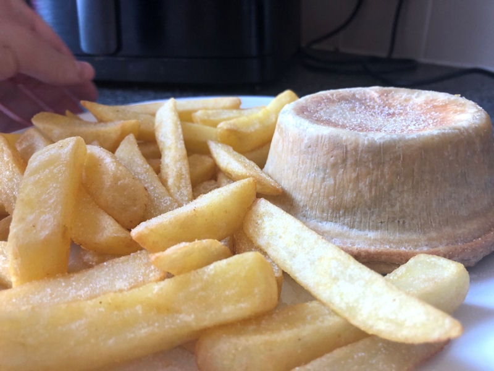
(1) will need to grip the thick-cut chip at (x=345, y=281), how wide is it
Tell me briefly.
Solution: Something like 0.016 meters.
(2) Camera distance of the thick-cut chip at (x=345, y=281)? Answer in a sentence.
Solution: I'd say 0.213 meters.
